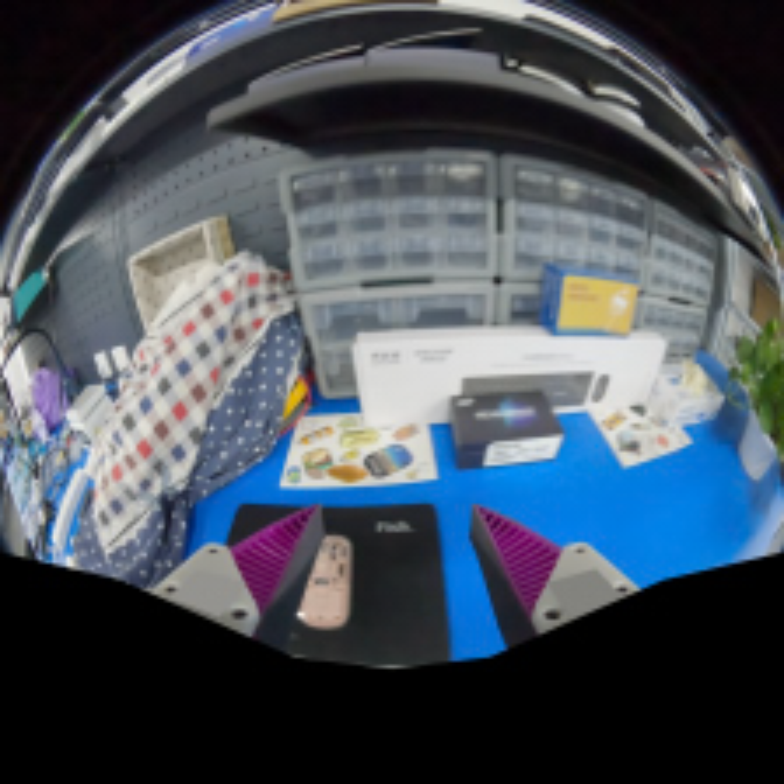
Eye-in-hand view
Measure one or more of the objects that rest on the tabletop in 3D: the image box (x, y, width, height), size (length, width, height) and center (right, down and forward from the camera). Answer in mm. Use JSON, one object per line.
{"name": "small black box", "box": [452, 392, 112, 77], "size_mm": [149, 85, 56], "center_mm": [151, 56, 400]}

